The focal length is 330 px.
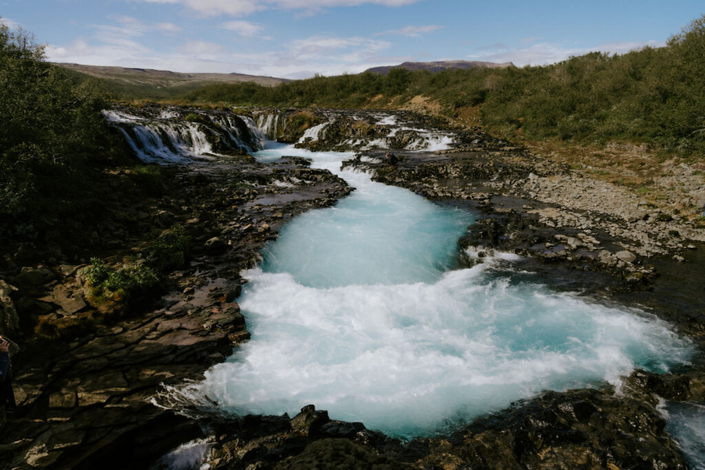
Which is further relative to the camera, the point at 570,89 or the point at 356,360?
the point at 570,89

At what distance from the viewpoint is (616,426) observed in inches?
210

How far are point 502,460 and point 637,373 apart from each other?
12.4ft

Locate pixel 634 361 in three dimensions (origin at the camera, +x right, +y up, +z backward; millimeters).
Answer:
(6026, -2708, -6961)

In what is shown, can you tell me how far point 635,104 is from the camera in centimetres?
2278

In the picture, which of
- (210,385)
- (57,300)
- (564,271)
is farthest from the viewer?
(564,271)

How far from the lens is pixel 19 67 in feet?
45.6

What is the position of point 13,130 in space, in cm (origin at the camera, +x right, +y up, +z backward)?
(-997, 308, -958)

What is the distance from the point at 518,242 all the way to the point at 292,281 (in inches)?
336

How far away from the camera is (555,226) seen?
13328 millimetres

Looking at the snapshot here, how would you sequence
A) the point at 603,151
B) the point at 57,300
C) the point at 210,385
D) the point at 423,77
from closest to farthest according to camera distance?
1. the point at 210,385
2. the point at 57,300
3. the point at 603,151
4. the point at 423,77

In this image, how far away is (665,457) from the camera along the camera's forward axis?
4.75m

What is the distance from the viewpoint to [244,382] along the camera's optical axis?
21.8ft

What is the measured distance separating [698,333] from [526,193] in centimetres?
1084

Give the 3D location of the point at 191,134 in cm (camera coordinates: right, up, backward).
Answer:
(-1352, 845, -2739)

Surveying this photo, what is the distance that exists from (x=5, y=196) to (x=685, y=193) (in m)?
24.6

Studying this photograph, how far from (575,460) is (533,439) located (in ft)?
1.88

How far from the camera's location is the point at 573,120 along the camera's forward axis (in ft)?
88.5

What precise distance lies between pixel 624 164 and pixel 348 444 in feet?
75.5

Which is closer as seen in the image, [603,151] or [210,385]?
[210,385]

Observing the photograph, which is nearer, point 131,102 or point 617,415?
point 617,415

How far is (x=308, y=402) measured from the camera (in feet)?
20.6

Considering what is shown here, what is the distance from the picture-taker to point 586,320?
8406 mm
